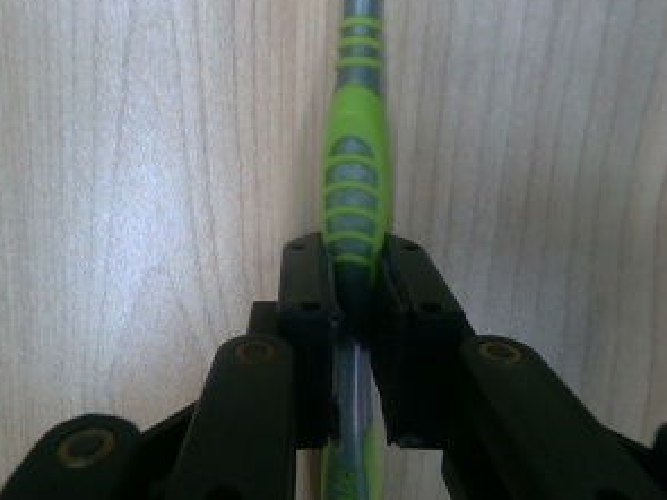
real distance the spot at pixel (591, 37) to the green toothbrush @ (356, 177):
6.2 centimetres
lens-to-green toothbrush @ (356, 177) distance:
7.6 centimetres
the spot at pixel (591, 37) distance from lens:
10.1 centimetres
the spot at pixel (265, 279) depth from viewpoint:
10.8 centimetres
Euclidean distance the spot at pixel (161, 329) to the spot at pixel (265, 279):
2.6 centimetres
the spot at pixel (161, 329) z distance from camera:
10.9 centimetres
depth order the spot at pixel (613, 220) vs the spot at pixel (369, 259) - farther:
The spot at pixel (613, 220)
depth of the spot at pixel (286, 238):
10.6 centimetres
